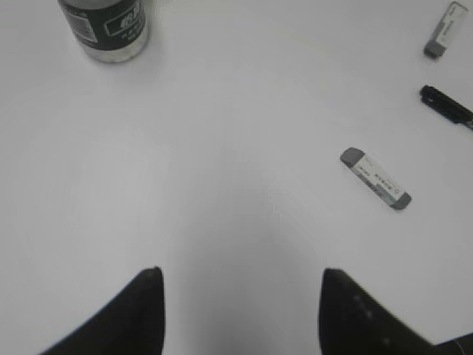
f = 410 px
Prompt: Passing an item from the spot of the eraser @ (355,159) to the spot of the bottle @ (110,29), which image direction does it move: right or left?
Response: left

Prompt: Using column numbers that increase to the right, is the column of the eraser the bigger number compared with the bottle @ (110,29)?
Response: yes

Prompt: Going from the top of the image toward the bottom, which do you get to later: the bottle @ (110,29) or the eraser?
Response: the eraser

